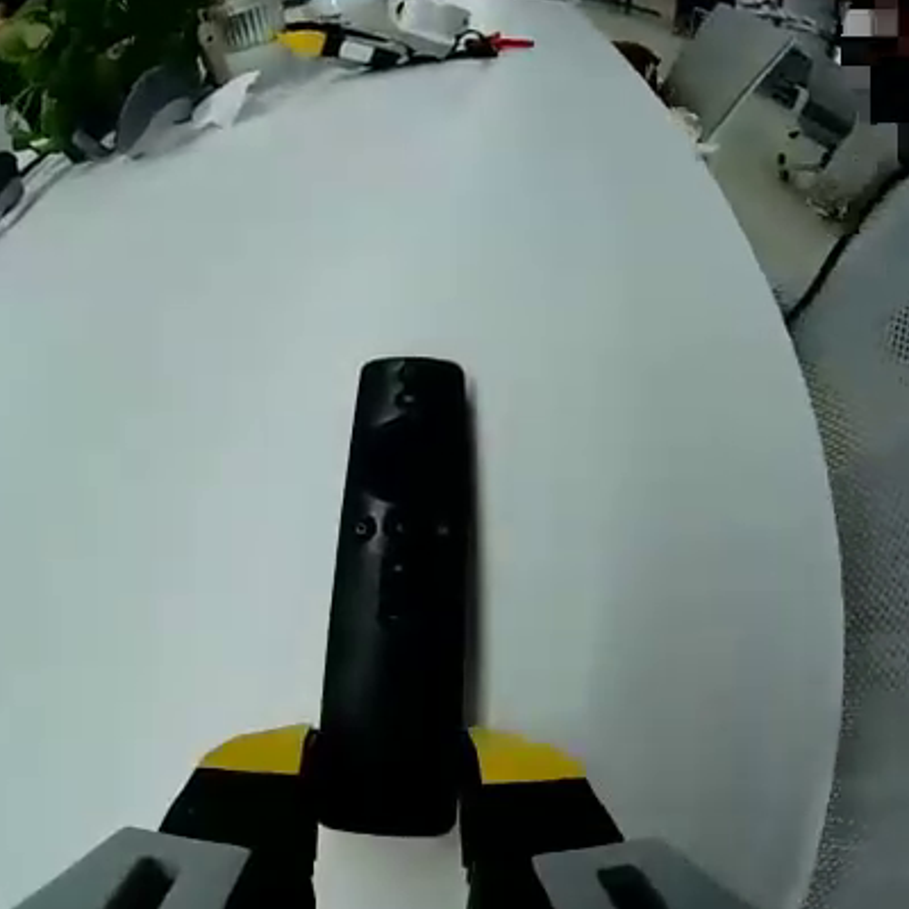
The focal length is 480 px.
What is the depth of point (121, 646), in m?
0.150
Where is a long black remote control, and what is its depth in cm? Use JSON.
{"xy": [385, 757], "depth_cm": 10.0}
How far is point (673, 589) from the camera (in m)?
0.137
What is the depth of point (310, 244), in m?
0.225
